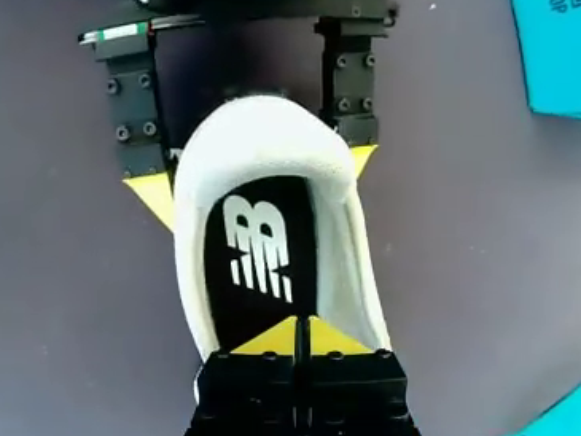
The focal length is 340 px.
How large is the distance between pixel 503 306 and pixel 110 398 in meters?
0.340

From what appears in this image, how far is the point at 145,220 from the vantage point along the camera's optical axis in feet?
0.621

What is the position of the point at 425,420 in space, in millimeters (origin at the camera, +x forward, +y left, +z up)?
(262, -127, -199)

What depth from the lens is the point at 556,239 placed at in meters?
0.259

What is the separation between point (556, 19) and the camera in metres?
0.170

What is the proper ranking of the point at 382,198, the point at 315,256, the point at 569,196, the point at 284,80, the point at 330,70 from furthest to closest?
the point at 569,196 > the point at 382,198 > the point at 284,80 > the point at 315,256 > the point at 330,70

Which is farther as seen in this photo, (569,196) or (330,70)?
(569,196)

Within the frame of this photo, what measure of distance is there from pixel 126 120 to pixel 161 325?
13.7 centimetres

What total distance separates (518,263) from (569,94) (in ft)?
0.509

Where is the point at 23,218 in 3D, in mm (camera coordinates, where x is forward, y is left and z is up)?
(172, 179, -4)

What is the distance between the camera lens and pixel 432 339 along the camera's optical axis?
24.3cm

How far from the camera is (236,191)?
0.156 m

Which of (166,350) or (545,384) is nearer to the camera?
(166,350)

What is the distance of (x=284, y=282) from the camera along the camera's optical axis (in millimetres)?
171

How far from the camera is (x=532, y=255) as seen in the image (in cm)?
25.4

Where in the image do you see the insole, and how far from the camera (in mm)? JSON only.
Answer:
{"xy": [258, 252], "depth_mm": 165}

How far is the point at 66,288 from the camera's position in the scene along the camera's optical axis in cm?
18.5
